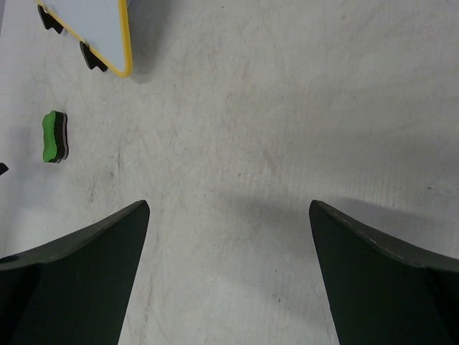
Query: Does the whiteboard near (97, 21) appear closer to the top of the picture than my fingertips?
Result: Yes.
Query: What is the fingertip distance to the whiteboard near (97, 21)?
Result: 26.6 centimeters in a straight line.
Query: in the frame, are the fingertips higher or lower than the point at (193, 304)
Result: In the frame, the fingertips appear higher than the point at (193, 304).
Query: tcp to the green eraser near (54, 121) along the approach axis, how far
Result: 22.9 centimeters in the pointing direction.
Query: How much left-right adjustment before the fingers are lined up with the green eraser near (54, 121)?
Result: Roughly 24.9 centimeters left.
